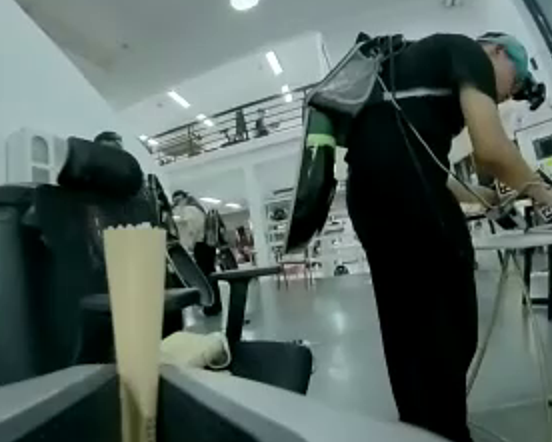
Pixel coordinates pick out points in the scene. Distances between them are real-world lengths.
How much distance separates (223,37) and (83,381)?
7228mm

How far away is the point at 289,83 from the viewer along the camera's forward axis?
680.2cm

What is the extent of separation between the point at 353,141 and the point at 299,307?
3098 mm

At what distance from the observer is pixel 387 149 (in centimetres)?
86.1

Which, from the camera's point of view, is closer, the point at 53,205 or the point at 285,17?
the point at 53,205

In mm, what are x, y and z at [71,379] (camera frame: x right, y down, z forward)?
(-58, 50, 70)

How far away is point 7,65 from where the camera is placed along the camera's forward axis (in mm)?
1887

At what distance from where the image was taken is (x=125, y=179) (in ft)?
3.238

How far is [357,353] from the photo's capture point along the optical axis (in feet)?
6.771

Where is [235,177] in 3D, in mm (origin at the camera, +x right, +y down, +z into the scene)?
(-830, -928, 6378)

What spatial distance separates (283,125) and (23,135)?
5.373 m

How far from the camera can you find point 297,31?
20.779ft

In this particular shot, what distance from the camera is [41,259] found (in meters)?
0.720

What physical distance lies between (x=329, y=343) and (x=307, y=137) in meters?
1.904

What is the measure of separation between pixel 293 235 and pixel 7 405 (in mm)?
861

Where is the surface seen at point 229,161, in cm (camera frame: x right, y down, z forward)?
(-95.8, -128.7, 643.0)

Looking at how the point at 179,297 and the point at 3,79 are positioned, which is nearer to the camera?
the point at 179,297

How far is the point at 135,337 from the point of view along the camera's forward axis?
0.087m

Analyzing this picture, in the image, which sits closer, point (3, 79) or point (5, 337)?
point (5, 337)

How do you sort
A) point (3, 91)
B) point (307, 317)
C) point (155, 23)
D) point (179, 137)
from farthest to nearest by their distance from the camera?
point (179, 137) → point (155, 23) → point (307, 317) → point (3, 91)

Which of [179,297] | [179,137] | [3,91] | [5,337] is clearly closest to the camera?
[179,297]

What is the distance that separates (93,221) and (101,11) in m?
6.080

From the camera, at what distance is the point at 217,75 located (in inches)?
256.70
